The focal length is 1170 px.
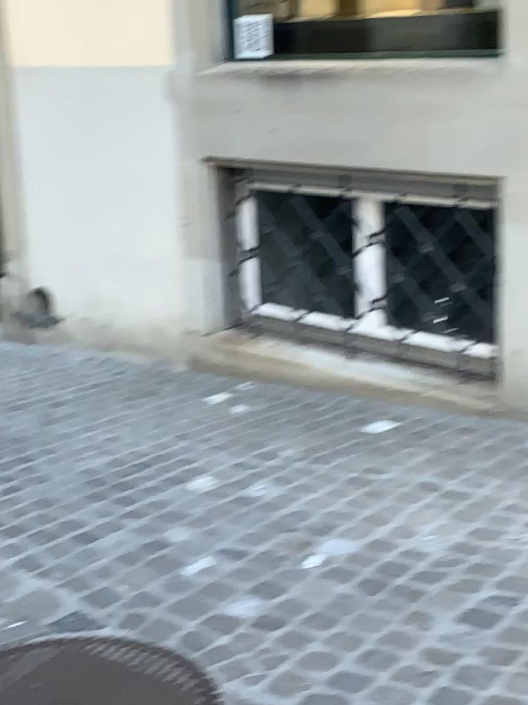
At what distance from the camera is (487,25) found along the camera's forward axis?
404cm

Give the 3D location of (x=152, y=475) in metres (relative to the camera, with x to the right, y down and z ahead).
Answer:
(-0.39, 0.43, 4.16)

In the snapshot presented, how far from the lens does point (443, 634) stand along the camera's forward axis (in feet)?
9.52

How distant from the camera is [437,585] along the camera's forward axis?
3152 millimetres

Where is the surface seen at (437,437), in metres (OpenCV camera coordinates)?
(0.62, 0.30, 4.27)

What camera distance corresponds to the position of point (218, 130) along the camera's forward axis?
16.1 ft

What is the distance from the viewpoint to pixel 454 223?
171 inches

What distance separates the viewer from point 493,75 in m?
4.00

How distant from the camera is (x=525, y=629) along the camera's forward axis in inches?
114

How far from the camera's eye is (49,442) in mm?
4614

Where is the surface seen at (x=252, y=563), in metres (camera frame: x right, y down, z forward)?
(-0.04, 0.59, 3.39)

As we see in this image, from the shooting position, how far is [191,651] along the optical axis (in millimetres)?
2953
